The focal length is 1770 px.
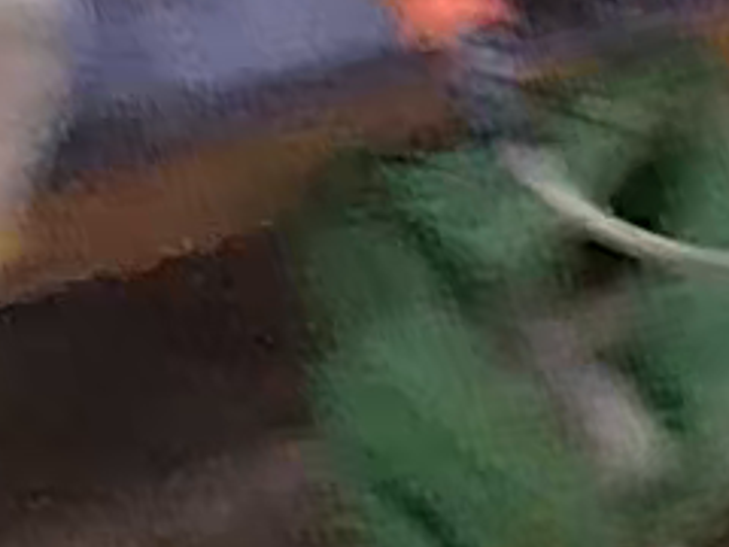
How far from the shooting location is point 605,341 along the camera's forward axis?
2.730 ft

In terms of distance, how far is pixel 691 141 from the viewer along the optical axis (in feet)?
2.491

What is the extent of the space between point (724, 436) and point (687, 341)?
0.058 m

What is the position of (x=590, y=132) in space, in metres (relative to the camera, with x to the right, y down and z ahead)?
(0.095, -0.059, 0.740)

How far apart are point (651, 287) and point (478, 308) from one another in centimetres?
8.1

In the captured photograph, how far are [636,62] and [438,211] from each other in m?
0.108

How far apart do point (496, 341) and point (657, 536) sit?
0.138 metres

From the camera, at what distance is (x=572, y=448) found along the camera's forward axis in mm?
861

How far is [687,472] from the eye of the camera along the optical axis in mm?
860

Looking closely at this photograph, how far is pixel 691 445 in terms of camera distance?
859mm

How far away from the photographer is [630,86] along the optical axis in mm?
730

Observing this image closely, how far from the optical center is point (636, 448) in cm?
86.1

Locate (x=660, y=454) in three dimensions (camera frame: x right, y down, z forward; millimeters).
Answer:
(145, 89, 860)

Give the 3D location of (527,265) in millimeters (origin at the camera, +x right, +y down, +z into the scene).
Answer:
(72, -3, 786)

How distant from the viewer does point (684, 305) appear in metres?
0.816

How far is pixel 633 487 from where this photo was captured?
34.24 inches
